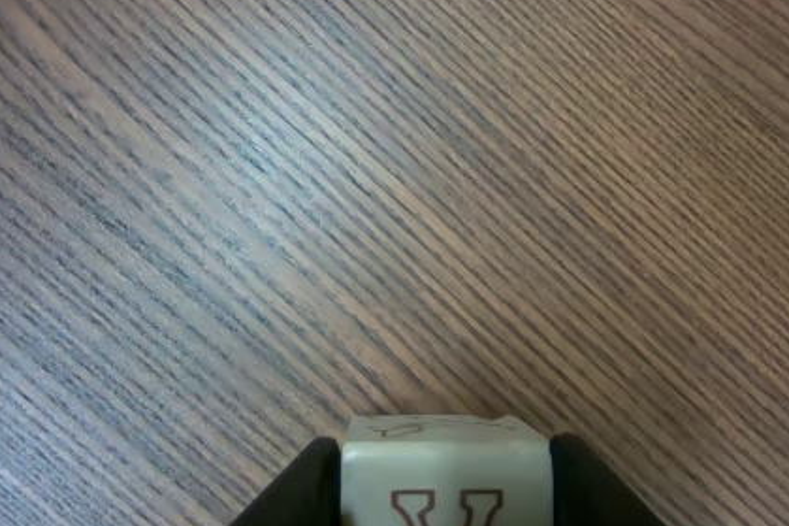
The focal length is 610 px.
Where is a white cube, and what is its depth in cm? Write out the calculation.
Pixel: (445, 479)
Endpoints: (341, 502), (550, 502)
Size in pixels = 550 - 341 = 209 px
Physical size: about 2.9 cm
Depth = focal length * physical size / size in pixels = 610 * 2.9 / 209 = 8.5 cm
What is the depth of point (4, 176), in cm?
11.6
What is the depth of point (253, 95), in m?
0.122
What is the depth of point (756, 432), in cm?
12.2
